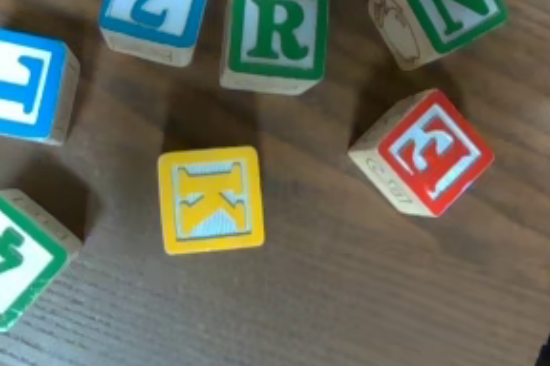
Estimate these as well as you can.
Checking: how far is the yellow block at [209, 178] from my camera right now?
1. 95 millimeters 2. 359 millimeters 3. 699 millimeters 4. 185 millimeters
4
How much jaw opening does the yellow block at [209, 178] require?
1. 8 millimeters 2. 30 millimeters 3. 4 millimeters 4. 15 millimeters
2
